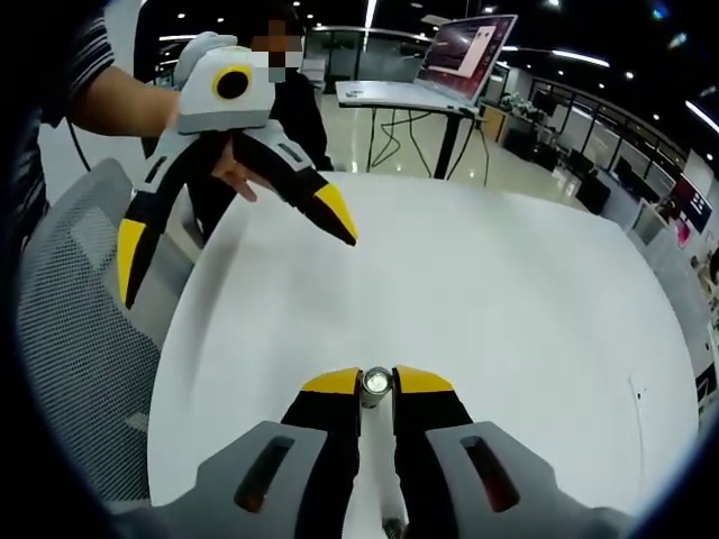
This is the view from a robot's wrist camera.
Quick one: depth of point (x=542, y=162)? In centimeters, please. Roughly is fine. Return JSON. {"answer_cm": 355}
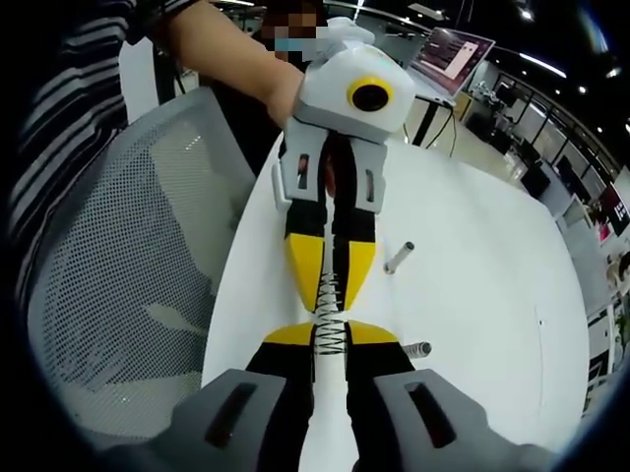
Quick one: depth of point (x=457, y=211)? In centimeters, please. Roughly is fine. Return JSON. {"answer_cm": 35}
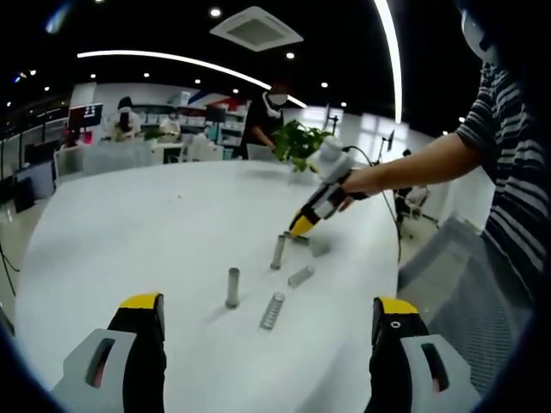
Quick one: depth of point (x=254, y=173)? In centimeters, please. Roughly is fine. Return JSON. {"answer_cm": 100}
